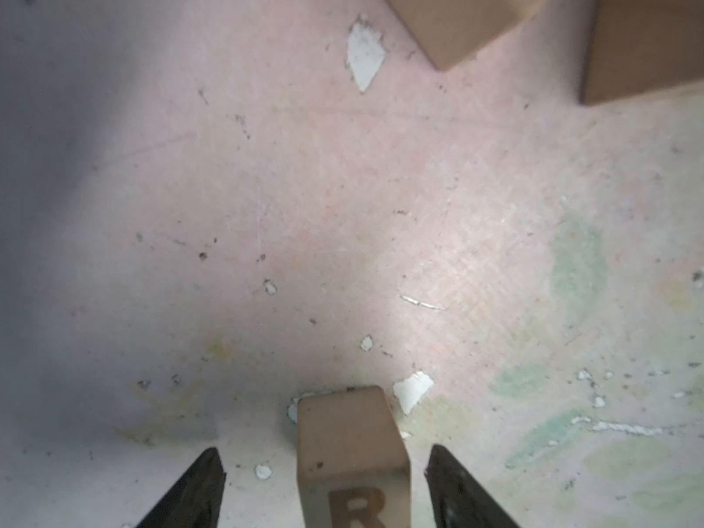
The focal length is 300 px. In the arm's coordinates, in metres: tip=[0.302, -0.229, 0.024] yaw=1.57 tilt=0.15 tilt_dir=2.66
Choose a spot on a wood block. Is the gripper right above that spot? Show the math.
Wood block: pixel (352, 453)
Where the gripper would land: (324, 450)
Gap right in the image ≈ 0.007 m
Gap up in the image ≈ 0.013 m
Image right, in the arm's axes = (cos(yaw), sin(yaw)) = (cos(1.57), sin(1.57)) = (0.001, 1.000)
Image up, in the arm's axes = (-sin(yaw), cos(yaw)) = (-1.000, 0.001)
Move = gap right × image right + gap up × image up = 0.007 × (0.001, 1.000) + 0.013 × (-1.000, 0.001) = (-0.013, 0.007) m
Goal = tip + move = (0.302, -0.229) + (-0.013, 0.007) = (0.289, -0.222) m
Length of the move = √((-0.013)² + 0.007²) = 0.015 m
Lined up (within 0.02 m)? 0.015 < 0.02, so yes
